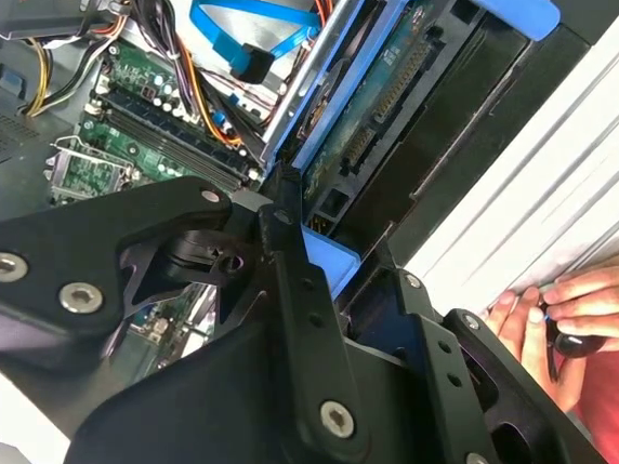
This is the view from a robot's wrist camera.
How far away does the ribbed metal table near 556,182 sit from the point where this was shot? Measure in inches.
about 15.8 inches
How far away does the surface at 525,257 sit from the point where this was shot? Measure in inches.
about 17.3 inches
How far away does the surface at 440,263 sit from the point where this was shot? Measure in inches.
about 17.7 inches
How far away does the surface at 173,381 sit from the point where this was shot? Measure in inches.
about 2.6 inches
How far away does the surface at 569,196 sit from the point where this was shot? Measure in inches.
about 16.0 inches
